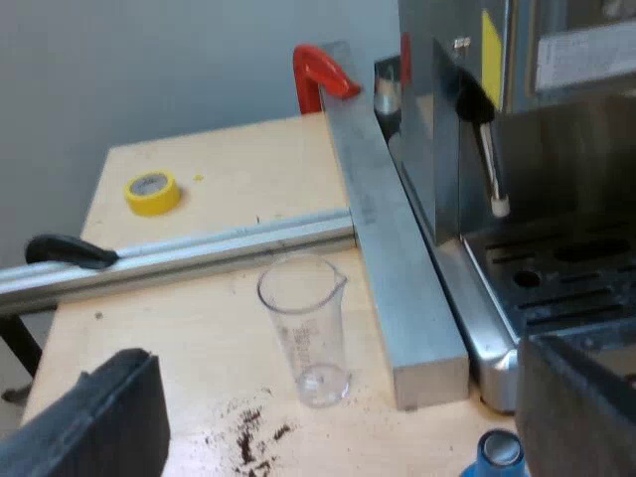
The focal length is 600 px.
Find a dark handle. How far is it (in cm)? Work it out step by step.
Location: (50, 247)
Edge pixels: (27, 247), (117, 256)
Size in the image = √((117 - 27)² + (256 - 247)²) = 90 px
Real size ≈ 8.5 cm
Depth = focal length · real size / size in the image = 600 · 8.5 / 90 = 56.7 cm
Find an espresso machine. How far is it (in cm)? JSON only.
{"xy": [515, 163], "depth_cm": 43.2}
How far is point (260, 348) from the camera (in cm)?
47.9
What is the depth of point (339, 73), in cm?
67.9
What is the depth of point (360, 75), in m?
0.71
